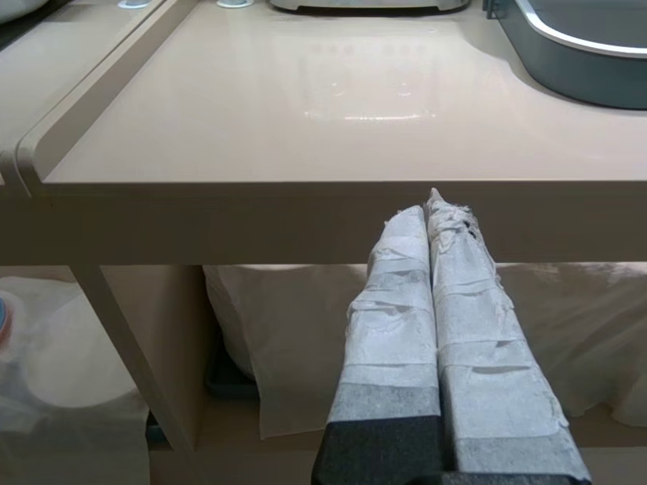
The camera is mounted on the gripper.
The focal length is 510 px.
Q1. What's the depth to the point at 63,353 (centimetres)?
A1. 83.6

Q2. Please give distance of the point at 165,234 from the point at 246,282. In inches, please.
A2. 7.7

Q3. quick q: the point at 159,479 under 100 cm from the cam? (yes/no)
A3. Yes.

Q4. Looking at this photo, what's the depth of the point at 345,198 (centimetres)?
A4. 42.1

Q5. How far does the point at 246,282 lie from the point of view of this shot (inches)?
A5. 25.7

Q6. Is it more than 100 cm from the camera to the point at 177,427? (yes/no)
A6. No.

